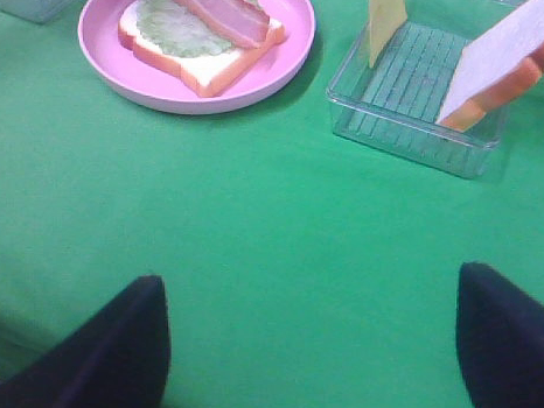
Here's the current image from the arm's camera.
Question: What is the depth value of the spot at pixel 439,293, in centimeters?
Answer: 38.9 cm.

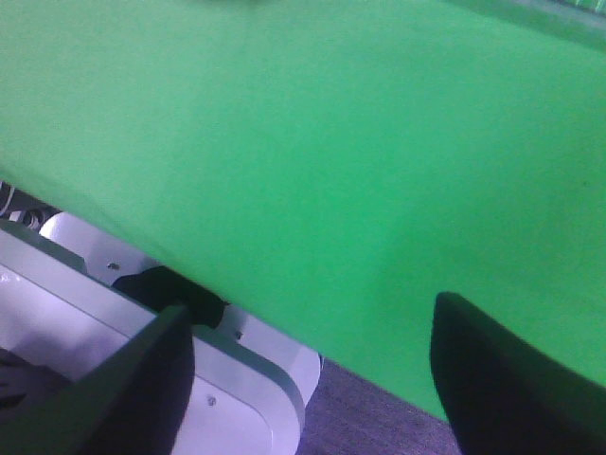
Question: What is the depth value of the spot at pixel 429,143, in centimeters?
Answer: 28.5 cm.

